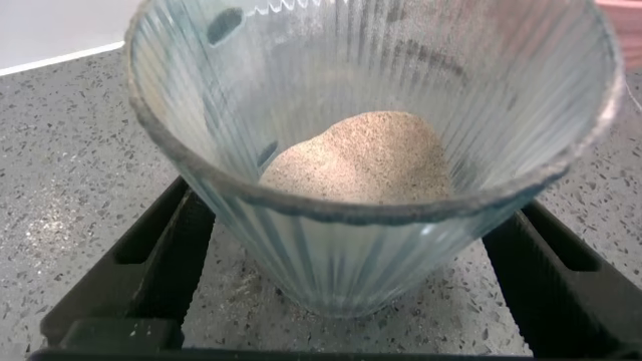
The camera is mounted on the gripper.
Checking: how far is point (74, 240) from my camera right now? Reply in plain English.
Relative to the camera, point (74, 240) sits at a depth of 153mm.
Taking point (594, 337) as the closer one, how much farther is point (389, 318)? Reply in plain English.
Relative to point (594, 337), point (389, 318) is further back by 67mm.
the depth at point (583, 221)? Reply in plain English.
Along the camera's viewing axis, point (583, 221) is 149mm out.
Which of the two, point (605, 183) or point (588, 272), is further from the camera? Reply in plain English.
Depth comparison of point (605, 183) and point (588, 272): the farther is point (605, 183).
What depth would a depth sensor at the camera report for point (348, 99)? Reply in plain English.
The estimated depth of point (348, 99) from the camera is 146mm.
